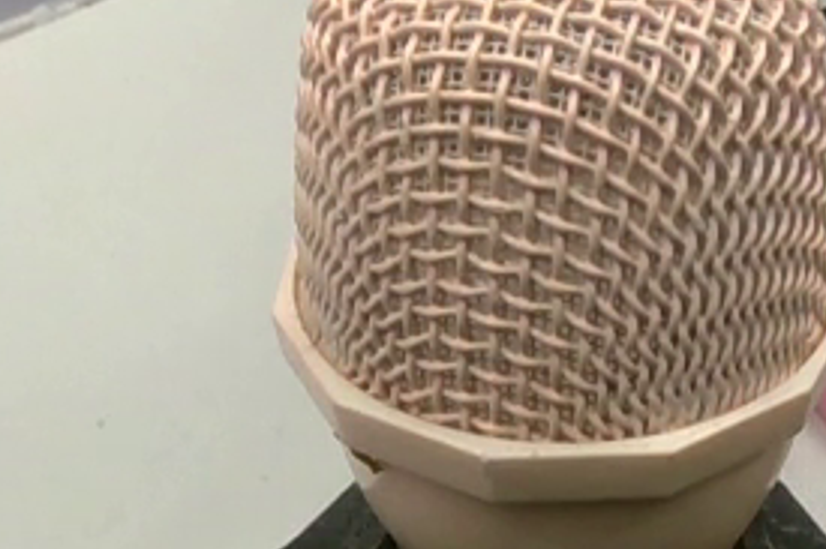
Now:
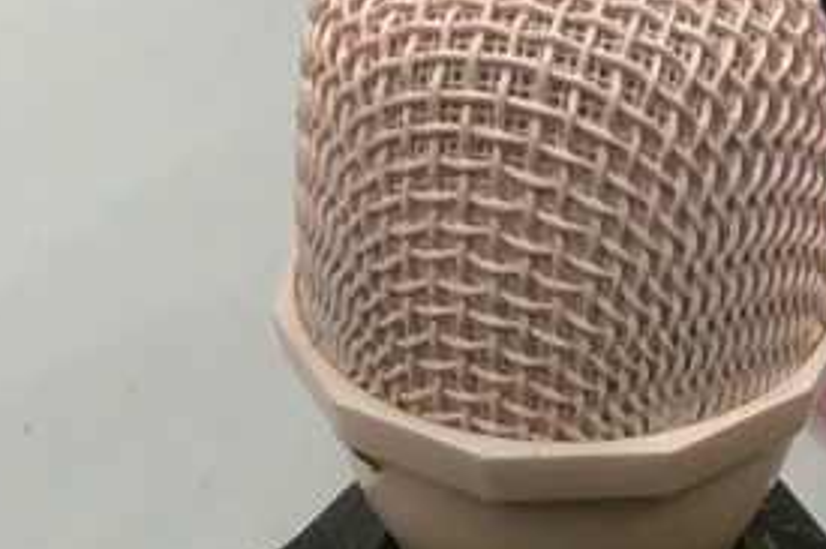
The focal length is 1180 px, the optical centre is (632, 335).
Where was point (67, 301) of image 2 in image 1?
[140, 308]
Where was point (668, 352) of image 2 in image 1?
moved
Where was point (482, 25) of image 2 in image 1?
moved
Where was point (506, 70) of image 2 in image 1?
moved
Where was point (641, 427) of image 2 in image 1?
moved
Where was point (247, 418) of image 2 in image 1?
[302, 421]
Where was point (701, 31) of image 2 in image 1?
moved
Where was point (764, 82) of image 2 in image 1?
moved
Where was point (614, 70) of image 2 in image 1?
moved
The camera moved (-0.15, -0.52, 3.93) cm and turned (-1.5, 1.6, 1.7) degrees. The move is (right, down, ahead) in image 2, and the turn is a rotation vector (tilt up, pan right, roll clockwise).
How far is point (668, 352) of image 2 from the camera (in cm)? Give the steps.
Match in image 1: it moved, so can't triangulate
Depth by eye ≈ 8.9 cm
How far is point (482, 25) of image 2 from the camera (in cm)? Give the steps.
Match in image 1: it moved, so can't triangulate
Depth by eye ≈ 8.0 cm
